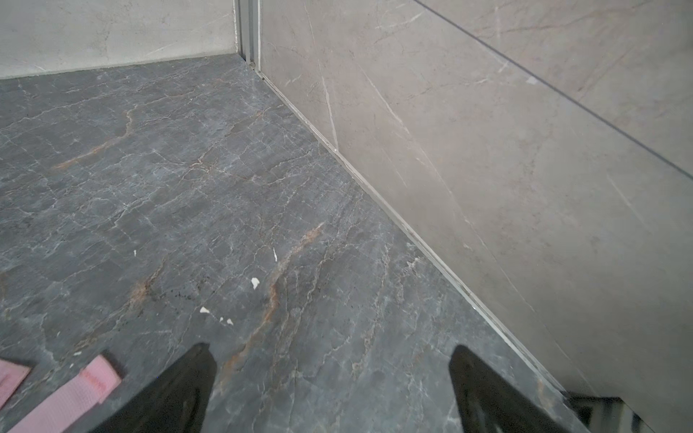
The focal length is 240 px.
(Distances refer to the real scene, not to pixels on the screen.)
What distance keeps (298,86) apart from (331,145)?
0.122 meters

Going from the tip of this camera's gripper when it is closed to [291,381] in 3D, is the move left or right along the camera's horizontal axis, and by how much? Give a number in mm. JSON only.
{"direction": "left", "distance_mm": 33}

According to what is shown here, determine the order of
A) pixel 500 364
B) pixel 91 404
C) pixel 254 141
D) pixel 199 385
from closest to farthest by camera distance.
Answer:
pixel 199 385 < pixel 91 404 < pixel 500 364 < pixel 254 141

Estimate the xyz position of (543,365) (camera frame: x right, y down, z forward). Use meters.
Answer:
(0.263, 0.173, 0.302)

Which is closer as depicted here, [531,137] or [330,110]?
[531,137]

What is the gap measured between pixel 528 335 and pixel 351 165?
13.10 inches

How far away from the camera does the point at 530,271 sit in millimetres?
276

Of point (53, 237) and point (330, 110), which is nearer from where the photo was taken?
point (53, 237)

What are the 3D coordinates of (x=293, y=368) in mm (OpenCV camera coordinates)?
(-33, 121, 208)

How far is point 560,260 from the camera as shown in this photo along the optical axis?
250mm

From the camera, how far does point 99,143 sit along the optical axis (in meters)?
0.284

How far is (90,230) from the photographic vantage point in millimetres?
231

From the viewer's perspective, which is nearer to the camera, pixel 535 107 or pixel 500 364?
pixel 535 107

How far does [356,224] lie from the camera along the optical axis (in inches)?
12.00

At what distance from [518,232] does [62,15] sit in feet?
2.059

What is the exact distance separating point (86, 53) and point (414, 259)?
0.544 metres

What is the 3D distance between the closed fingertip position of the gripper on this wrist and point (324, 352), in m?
0.142

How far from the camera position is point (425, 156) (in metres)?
0.320

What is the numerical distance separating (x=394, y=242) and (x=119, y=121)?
1.236 feet

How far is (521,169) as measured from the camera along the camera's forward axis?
0.245 metres

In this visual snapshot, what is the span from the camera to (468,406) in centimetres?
8.3

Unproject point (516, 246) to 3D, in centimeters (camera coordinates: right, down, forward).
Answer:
(21.1, 3.2, 27.7)

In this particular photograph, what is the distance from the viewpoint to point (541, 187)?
0.238m

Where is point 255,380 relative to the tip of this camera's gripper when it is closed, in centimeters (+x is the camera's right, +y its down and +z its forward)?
(-6.1, 7.4, 10.4)

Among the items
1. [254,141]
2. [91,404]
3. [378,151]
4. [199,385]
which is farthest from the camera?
[378,151]

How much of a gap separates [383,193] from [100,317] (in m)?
0.356

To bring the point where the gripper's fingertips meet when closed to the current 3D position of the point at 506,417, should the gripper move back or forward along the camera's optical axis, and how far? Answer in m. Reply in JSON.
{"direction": "back", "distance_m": 0.030}
